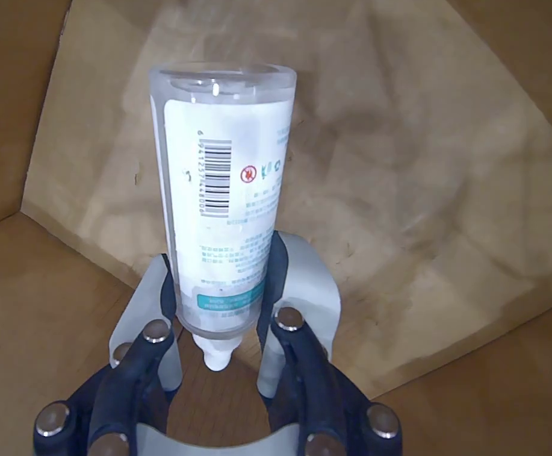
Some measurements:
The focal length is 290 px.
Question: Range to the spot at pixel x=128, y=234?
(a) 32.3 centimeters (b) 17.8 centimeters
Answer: b

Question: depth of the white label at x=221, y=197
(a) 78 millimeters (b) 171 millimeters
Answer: a

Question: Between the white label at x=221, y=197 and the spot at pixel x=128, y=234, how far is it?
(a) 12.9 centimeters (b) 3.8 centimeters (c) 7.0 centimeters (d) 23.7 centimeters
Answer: a

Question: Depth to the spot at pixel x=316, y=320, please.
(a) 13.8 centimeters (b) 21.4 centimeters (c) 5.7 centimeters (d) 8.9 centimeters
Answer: d

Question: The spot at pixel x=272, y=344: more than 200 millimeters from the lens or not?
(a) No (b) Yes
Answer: a

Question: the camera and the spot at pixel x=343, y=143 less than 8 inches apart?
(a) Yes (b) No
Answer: a

